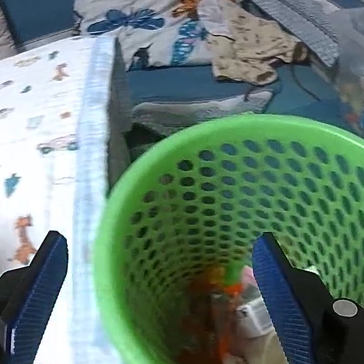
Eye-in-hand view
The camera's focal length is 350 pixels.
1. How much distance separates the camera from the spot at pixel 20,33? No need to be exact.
1.12 meters, roughly.
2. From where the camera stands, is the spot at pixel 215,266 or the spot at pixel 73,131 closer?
The spot at pixel 73,131 is the nearer one.
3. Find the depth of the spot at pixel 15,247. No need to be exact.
It's roughly 0.26 meters from the lens.
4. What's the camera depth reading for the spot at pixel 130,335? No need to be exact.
It's 0.19 meters away.
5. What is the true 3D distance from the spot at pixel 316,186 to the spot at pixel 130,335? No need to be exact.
0.24 meters
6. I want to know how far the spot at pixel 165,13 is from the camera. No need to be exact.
Roughly 1.04 meters.
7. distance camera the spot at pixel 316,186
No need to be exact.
0.34 meters or so.
